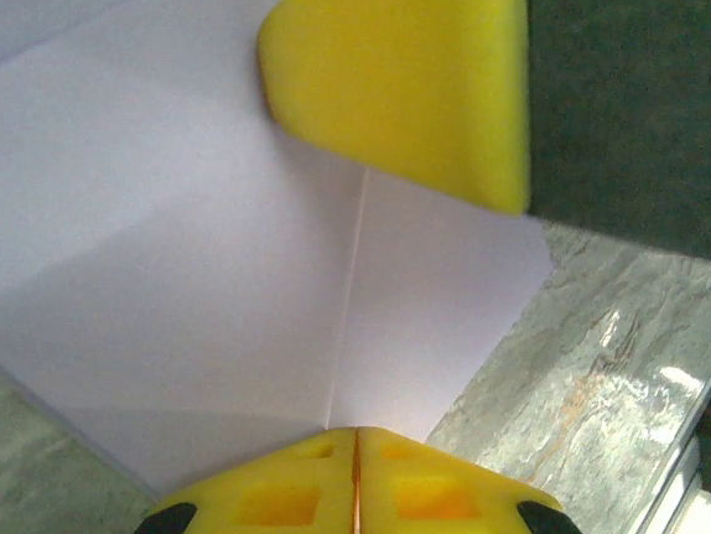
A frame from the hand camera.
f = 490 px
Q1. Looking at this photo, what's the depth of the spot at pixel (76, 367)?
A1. 6.2cm

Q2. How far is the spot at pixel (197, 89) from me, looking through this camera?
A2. 6.6cm

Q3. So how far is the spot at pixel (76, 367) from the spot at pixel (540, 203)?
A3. 5.9cm

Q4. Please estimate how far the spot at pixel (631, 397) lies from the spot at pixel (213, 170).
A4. 17.5cm

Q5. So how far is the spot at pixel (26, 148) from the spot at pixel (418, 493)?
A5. 6.8cm

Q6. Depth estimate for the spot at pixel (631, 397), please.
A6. 17.8cm

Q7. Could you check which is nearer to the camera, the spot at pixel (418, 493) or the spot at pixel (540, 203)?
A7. the spot at pixel (540, 203)

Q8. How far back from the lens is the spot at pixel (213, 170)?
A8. 6.9cm

